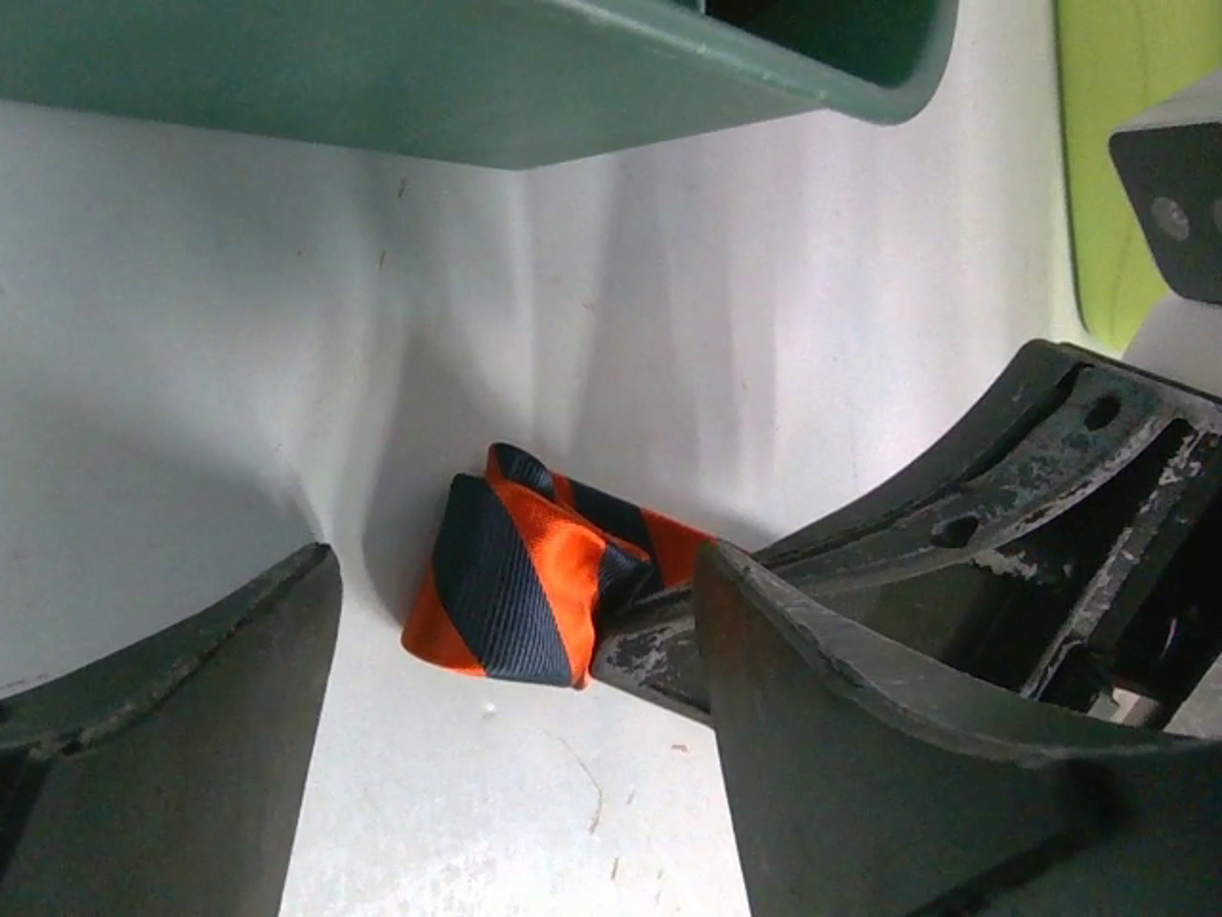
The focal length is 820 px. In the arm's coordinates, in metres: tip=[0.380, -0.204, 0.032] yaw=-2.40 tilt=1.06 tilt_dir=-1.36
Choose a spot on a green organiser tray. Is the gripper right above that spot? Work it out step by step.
Green organiser tray: pixel (514, 85)
Going straight down, the gripper lands at: (457, 550)
Error right in the image ~ -0.025 m, after correcting for the viewing angle (in raw pixels, the point is right of the landing spot)
Error up in the image ~ 0.068 m
Image right, in the arm's axes = (cos(yaw), sin(yaw)) = (cos(-2.40), sin(-2.40)) = (-0.737, -0.675)
Image up, in the arm's axes = (-sin(yaw), cos(yaw)) = (0.675, -0.737)
Move = error right * image right + error up * image up = -0.025 * (-0.737, -0.675) + 0.068 * (0.675, -0.737) = (0.064, -0.033) m
New position = tip + move = (0.380, -0.204) + (0.064, -0.033) = (0.444, -0.237) m
Distance to move = sqrt(0.064**2 + (-0.033)**2) = 0.072 m
Lined up (within 0.02 m)? 0.072 >= 0.02, so no
